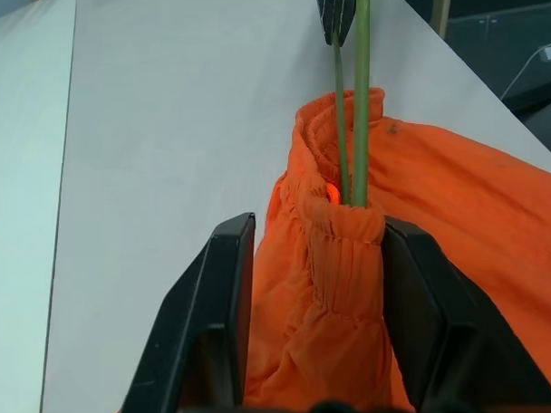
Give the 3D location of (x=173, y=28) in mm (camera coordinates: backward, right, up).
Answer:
(-421, -121, 211)

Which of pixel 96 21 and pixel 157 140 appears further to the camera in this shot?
pixel 96 21

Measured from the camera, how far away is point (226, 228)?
0.080 meters

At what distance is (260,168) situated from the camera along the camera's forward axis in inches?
10.94

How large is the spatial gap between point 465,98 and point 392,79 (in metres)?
0.059

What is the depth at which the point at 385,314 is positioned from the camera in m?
0.080

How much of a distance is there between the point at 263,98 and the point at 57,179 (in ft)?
0.680

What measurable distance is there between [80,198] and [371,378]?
0.997 feet

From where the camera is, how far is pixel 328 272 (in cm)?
8.1

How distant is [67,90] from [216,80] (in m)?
0.192

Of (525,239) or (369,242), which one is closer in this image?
(369,242)

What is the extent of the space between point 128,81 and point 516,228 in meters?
0.382

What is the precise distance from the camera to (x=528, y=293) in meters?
0.177

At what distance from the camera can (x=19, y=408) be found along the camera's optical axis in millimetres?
229

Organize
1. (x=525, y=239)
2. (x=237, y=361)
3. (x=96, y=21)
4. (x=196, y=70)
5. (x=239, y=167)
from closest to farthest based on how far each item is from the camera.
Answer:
(x=237, y=361) → (x=525, y=239) → (x=239, y=167) → (x=196, y=70) → (x=96, y=21)

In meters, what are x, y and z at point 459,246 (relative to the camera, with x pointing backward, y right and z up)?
(-0.199, 0.104, -0.023)

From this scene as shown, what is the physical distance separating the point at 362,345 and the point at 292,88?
27.4 centimetres

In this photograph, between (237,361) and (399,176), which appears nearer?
(237,361)

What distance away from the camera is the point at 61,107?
39.5cm

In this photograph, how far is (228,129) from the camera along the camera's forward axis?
0.310 metres

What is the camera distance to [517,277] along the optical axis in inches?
7.13

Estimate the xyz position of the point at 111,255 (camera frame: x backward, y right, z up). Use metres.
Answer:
(-0.272, -0.125, -0.038)

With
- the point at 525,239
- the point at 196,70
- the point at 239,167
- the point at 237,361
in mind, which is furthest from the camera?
the point at 196,70
